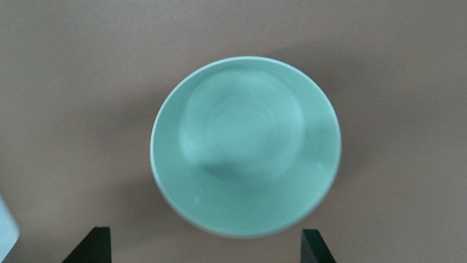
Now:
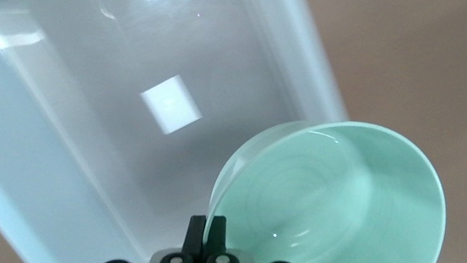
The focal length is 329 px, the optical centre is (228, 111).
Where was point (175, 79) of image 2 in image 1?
out of view
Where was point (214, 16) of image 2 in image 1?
out of view
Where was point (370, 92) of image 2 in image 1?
[57, 130]
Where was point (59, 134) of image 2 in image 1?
out of view
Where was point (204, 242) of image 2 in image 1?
on the gripper
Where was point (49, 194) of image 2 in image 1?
out of view
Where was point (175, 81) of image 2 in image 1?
out of view
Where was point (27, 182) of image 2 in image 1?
out of view
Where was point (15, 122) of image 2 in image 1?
out of view
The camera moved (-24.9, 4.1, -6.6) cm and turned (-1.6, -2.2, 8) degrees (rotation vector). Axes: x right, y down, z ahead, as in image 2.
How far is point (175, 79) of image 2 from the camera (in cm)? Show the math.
Match in image 1: out of view, so can't triangulate
Depth by eye: about 29.8 cm
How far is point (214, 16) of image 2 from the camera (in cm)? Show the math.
Match in image 1: out of view, so can't triangulate
Depth by eye: about 28.3 cm
